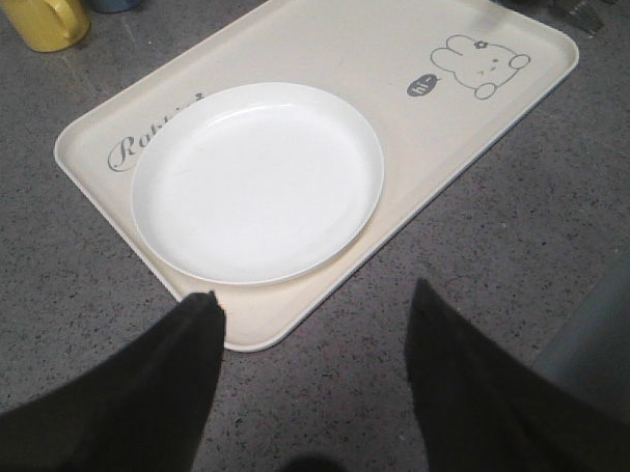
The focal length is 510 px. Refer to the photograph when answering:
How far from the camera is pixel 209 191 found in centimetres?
38.0

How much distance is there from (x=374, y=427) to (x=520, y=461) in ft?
0.75

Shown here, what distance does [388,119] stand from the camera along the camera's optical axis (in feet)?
1.33

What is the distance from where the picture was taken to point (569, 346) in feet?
0.98

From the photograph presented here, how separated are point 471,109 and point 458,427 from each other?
35.3cm

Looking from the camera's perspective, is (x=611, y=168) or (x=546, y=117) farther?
(x=546, y=117)

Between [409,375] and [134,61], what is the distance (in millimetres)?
456

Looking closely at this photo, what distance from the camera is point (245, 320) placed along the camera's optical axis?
1.064 feet

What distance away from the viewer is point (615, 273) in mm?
320

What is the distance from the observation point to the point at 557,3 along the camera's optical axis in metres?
0.46

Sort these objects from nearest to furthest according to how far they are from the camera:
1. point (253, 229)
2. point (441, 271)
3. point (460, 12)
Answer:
point (441, 271) → point (253, 229) → point (460, 12)

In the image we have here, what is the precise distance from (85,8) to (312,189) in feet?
1.18

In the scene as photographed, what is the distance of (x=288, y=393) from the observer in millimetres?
300

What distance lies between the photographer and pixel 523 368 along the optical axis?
8.7 cm

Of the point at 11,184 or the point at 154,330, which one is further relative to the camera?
the point at 11,184

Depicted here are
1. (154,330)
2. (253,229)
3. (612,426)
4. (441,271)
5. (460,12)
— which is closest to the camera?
(612,426)

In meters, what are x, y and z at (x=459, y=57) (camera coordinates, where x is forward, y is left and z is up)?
(0.436, -0.125, 0.155)

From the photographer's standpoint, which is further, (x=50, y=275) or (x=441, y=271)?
(x=50, y=275)

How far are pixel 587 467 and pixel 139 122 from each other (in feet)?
1.41

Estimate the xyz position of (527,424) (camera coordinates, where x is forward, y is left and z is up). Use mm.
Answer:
(73, -30, -26)

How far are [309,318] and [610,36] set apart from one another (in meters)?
0.36

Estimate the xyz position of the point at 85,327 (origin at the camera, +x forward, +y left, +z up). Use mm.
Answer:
(337, 149, -59)

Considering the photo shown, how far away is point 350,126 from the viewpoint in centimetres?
38.8
